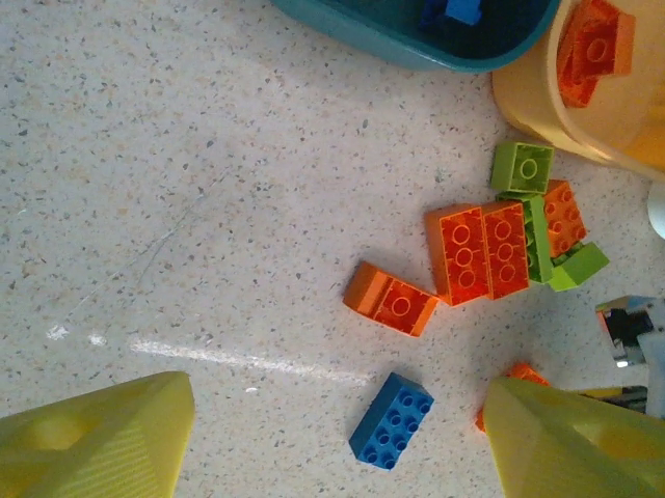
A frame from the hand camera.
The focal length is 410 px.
Prompt: Please tell me the depth of point 265,360 as seen from the camera. Measure in cm. No need to be exact.
Response: 27

Prompt: Does the blue brick located at 392,420 or point 627,320 sit farther from the camera?
Response: blue brick located at 392,420

Prompt: the depth at point 95,385, in cm? No need to be exact.
Response: 24

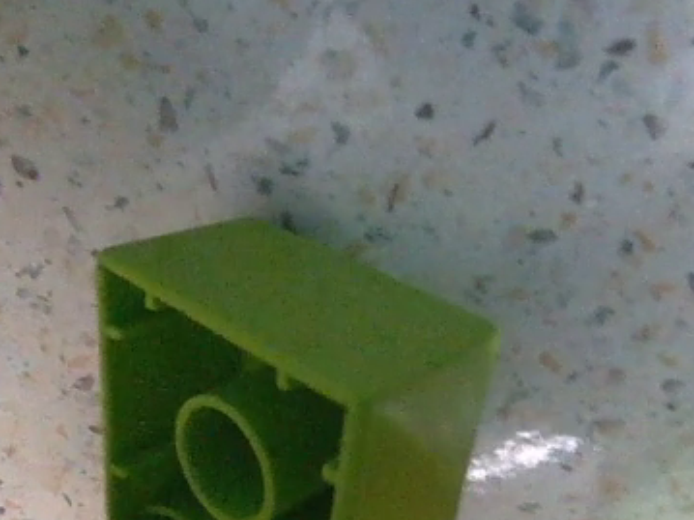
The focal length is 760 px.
Prompt: Please tell me the depth of point 470,290 as seen from the camera. Measure in cm. No need to be exact.
Response: 8

Prompt: the depth at point 461,290, in cm? No need to be exact.
Response: 8

